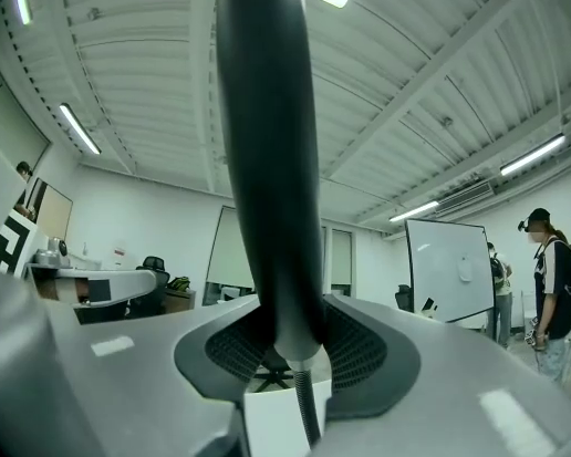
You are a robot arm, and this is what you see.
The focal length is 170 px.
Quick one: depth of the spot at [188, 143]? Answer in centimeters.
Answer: 218.8 centimeters
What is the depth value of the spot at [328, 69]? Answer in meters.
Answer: 1.073 meters
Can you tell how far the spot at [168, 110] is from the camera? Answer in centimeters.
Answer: 160.4 centimeters
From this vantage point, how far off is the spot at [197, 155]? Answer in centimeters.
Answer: 245.5 centimeters
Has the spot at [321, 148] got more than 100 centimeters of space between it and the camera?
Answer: Yes
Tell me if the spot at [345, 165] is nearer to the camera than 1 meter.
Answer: No
